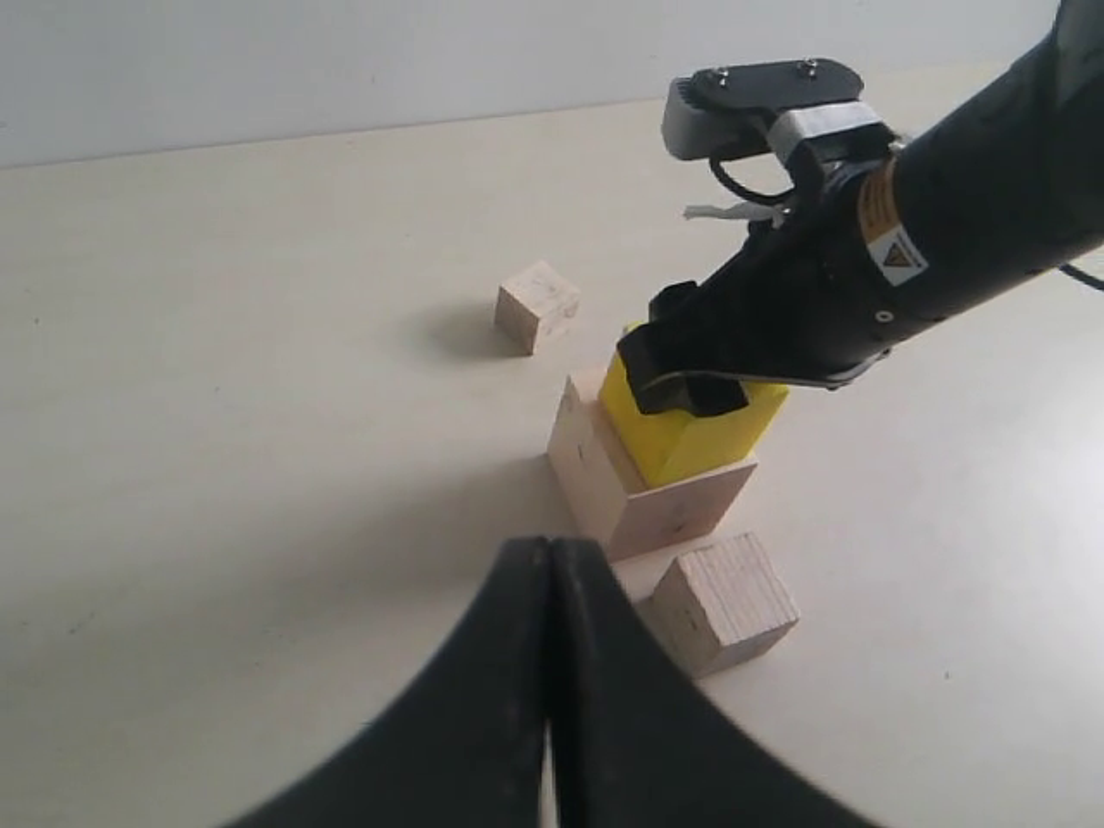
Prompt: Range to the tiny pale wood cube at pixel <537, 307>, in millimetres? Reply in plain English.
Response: Relative to the camera, the tiny pale wood cube at pixel <537, 307> sits at a depth of 547 mm.

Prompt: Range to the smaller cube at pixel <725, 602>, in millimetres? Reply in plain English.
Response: Relative to the camera, the smaller cube at pixel <725, 602> sits at a depth of 417 mm.

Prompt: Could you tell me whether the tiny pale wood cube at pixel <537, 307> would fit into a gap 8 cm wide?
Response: yes

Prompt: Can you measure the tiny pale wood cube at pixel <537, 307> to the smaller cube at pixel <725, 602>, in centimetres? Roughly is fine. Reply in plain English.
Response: The tiny pale wood cube at pixel <537, 307> and the smaller cube at pixel <725, 602> are 22 cm apart.

